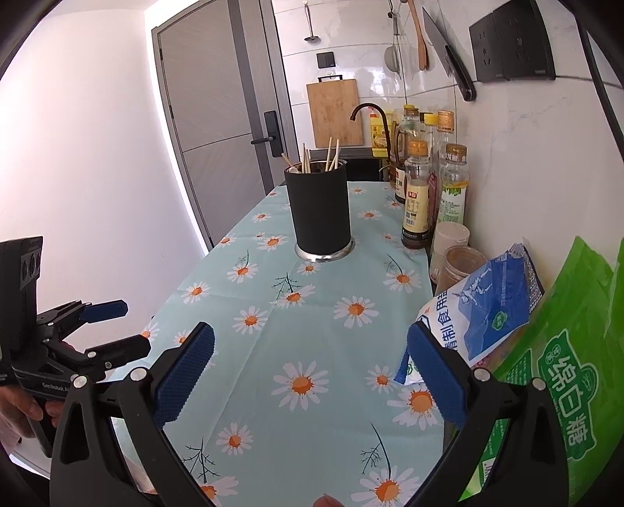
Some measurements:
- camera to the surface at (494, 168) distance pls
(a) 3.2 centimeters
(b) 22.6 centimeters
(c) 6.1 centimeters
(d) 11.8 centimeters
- b
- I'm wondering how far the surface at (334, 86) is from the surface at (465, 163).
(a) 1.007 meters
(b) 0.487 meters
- a
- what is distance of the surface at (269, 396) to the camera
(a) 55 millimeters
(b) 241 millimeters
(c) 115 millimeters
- b
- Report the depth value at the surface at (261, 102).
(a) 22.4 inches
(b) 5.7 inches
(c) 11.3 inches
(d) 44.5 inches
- d
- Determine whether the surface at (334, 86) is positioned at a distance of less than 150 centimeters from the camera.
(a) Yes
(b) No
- a
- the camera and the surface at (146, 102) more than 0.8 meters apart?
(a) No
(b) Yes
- b
